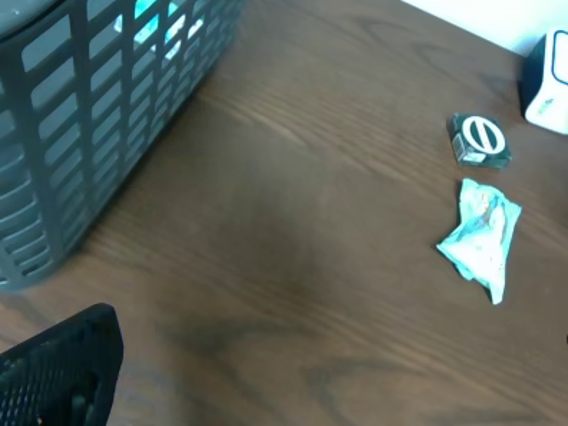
Only counting the approach direction, the crinkled turquoise plastic packet near (474, 247) is forward of the fingertip plane by 295 mm.
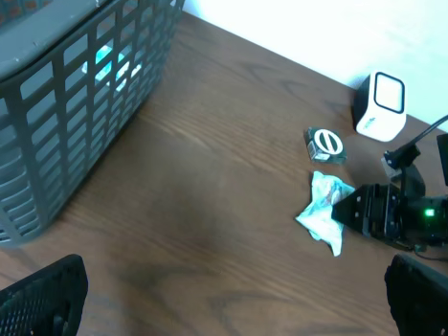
Only counting the approach direction, the crinkled turquoise plastic packet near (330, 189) is forward of the fingertip plane by 349 mm.
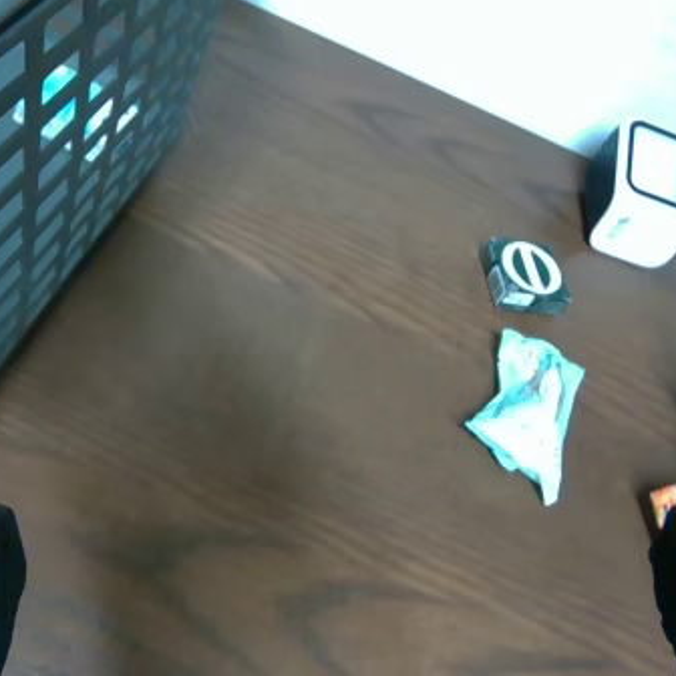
Only counting the approach direction, the crinkled turquoise plastic packet is forward of the fingertip plane by 295 mm.
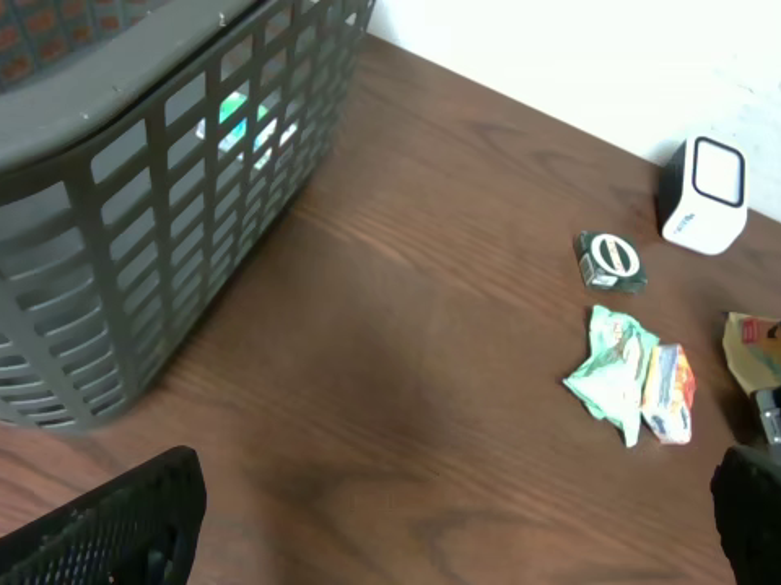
Only counting the approach direction, the grey basket near (130, 169) is forward of the fingertip plane by 114 mm.
